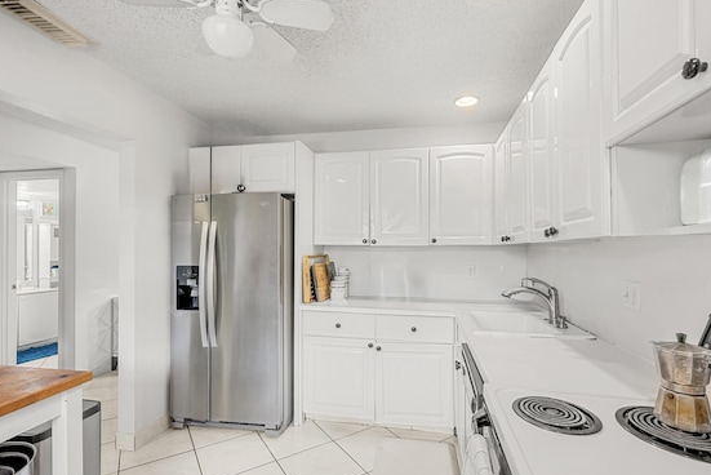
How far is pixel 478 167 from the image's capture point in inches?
113

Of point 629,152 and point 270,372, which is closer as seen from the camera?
point 629,152

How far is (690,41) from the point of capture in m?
0.71

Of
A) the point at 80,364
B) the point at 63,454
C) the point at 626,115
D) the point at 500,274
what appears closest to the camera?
the point at 626,115

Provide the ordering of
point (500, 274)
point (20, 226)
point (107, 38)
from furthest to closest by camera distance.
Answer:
1. point (20, 226)
2. point (500, 274)
3. point (107, 38)

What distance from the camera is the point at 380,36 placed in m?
1.90

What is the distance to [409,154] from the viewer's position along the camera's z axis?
2.99 m

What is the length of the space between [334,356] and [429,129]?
209 cm

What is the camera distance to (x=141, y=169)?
2.55 meters

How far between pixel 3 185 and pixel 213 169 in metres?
2.50

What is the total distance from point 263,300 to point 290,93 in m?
1.47

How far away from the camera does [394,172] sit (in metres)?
3.01

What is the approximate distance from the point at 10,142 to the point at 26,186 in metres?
2.69

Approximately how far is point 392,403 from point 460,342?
793 millimetres

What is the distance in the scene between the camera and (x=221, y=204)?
269 centimetres

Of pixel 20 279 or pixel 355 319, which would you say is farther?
pixel 20 279

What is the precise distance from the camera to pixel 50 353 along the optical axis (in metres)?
4.69

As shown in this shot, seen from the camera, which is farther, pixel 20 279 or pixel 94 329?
pixel 20 279

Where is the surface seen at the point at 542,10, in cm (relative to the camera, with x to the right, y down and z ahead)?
(86, -103, 170)

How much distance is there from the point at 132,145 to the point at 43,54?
668mm

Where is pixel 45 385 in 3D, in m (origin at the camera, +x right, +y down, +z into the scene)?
(-0.92, 0.44, 1.09)

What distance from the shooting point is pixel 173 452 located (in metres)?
2.38

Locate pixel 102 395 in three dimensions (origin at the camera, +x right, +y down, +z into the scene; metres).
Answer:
(-2.32, 1.46, 3.34)
